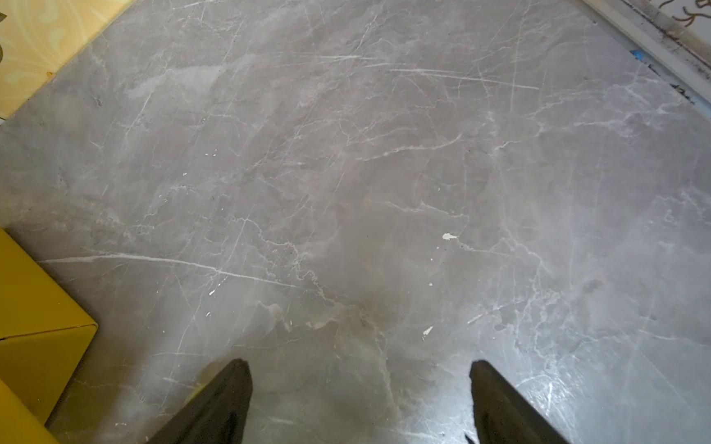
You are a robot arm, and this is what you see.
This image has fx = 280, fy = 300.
### If you stretched a string from the spot at 275,300 straight to the spot at 324,154, how long would it be?
12.5cm.

### Is the spot at 62,16 farther from the camera than the spot at 275,300?
Yes.

### Looking at this photo, what's the depth of the spot at 447,158?
22.2cm.

### The spot at 265,301 and the spot at 54,103: how much farther off is the second one?
9.2cm.

### Need depth of the spot at 324,154 from the camera.
24.5cm.

### depth from camera for the spot at 679,41
24.1cm.

### need distance the spot at 679,41 to the spot at 447,158
23.4cm.

